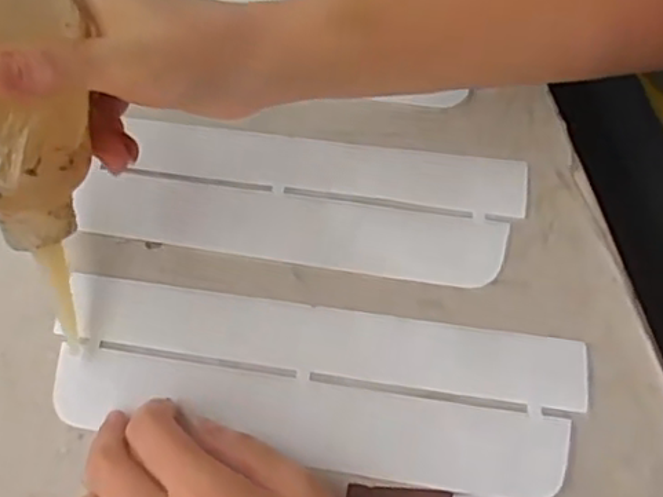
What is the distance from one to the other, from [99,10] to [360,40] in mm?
105

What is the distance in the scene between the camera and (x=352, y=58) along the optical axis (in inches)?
12.45

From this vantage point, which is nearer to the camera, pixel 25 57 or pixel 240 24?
pixel 25 57

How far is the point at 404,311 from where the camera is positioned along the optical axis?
35.0 centimetres

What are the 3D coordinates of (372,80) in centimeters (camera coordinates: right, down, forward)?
(1.8, -7.2, 33.1)

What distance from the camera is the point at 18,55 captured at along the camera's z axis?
0.261 meters

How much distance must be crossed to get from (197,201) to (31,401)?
120 mm

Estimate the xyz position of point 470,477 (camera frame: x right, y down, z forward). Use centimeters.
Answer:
(5.5, 9.0, 31.8)

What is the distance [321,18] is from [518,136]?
0.127 metres

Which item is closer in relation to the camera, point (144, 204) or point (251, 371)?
point (251, 371)

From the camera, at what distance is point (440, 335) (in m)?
0.344

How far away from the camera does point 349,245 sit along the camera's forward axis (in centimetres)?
36.3

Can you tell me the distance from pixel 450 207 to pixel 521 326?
6.5 cm

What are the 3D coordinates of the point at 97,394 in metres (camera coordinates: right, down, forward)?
(-0.102, 0.063, 0.331)

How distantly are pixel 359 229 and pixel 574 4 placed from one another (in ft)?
0.443

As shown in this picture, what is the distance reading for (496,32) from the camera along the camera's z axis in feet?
1.090

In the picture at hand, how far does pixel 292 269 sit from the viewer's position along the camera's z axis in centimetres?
35.8

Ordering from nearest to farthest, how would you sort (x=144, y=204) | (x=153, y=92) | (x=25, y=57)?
(x=25, y=57) → (x=153, y=92) → (x=144, y=204)

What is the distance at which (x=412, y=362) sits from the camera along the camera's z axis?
339 mm

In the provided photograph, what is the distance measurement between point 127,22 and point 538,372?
8.70 inches

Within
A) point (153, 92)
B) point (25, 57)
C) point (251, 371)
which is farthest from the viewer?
point (251, 371)

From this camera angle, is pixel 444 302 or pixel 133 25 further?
pixel 444 302

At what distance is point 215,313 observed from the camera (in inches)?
13.74
